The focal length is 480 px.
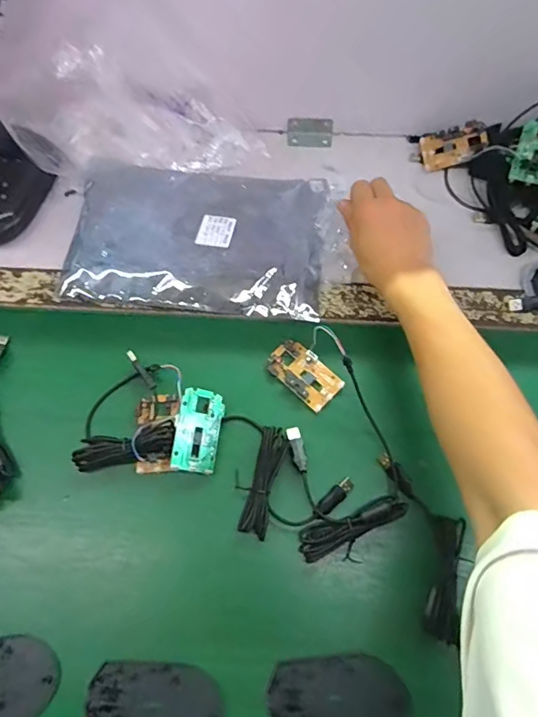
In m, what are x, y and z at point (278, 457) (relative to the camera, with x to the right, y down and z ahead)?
(0.009, 0.095, 0.457)

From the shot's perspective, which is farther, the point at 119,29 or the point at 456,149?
the point at 456,149

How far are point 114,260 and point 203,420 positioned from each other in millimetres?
225

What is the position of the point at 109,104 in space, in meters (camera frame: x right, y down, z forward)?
(-0.191, -0.303, 0.570)

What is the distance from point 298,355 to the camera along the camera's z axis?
1.677ft

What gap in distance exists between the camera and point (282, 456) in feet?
1.507

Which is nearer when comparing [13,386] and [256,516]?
[256,516]

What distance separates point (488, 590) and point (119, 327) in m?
0.425

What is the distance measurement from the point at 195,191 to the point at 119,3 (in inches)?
8.08

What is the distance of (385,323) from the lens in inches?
20.74

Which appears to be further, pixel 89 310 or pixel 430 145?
pixel 430 145

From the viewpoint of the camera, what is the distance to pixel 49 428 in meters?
0.490

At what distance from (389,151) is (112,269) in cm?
39.8

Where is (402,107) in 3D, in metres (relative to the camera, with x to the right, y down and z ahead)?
(0.180, -0.338, 0.643)

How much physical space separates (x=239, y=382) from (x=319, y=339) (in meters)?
0.099

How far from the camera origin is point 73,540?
17.68 inches

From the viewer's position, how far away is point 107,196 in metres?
0.583

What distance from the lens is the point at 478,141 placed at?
0.615m

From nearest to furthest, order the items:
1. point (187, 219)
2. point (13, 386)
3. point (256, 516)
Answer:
point (256, 516) < point (13, 386) < point (187, 219)

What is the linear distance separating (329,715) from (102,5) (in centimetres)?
71.6

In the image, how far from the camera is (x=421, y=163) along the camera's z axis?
63.4cm

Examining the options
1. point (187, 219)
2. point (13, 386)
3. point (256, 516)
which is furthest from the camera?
point (187, 219)

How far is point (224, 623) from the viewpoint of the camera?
1.368ft
